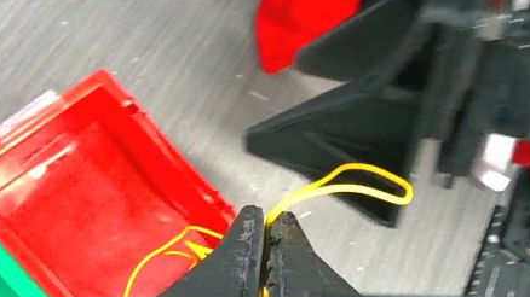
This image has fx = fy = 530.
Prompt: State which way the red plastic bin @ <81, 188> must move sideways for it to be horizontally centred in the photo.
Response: right

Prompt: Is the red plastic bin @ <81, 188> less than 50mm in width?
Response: no

